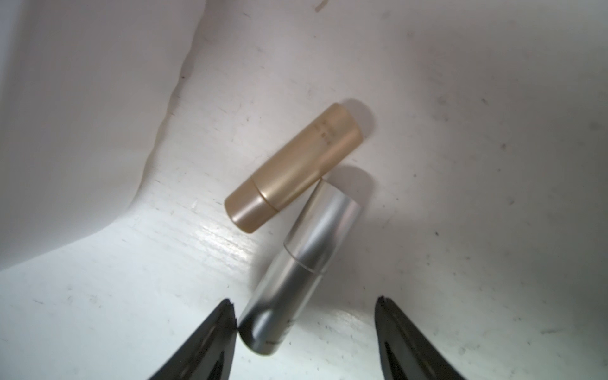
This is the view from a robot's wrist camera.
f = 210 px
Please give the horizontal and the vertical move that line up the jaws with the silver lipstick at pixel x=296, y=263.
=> 4 mm to the left, then 22 mm up
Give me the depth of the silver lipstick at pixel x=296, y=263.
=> 89 mm
